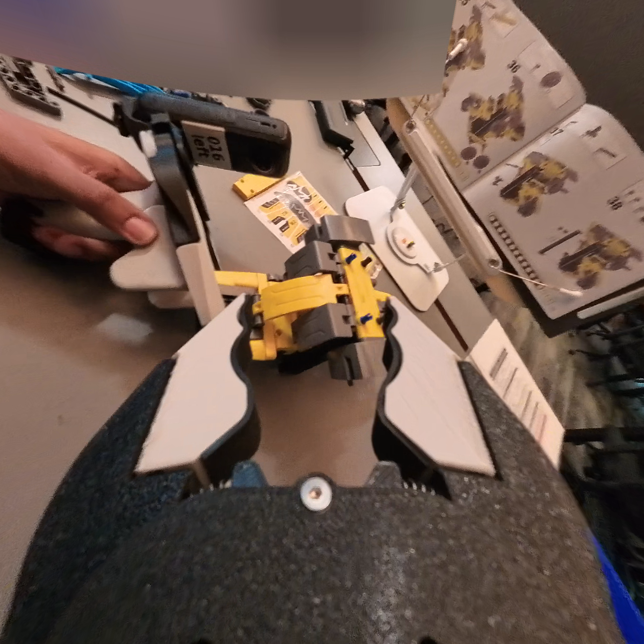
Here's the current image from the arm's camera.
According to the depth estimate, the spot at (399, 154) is 2329 millimeters from the camera.
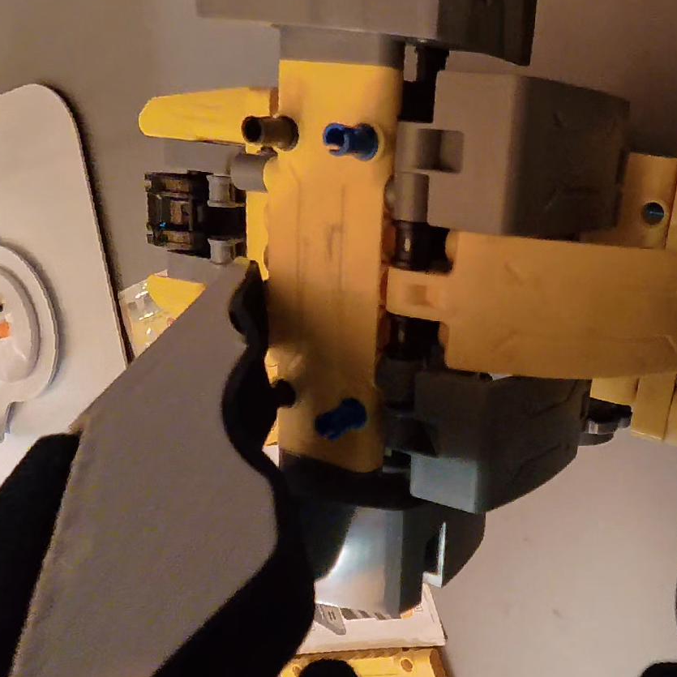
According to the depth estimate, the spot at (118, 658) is 70 millimeters from the camera.
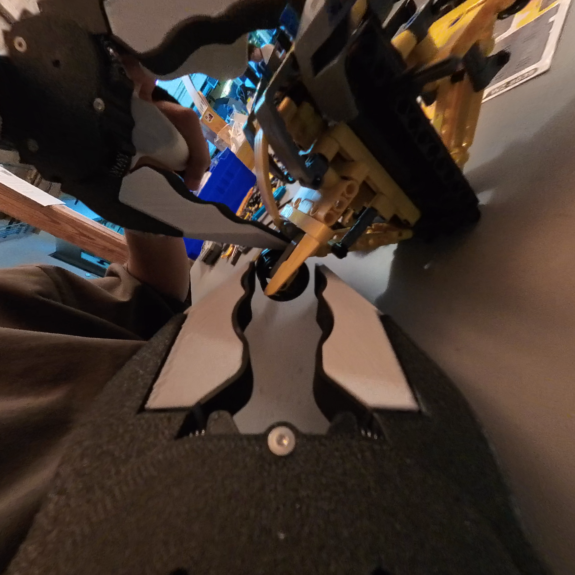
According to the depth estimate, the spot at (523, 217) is 117 millimeters from the camera.
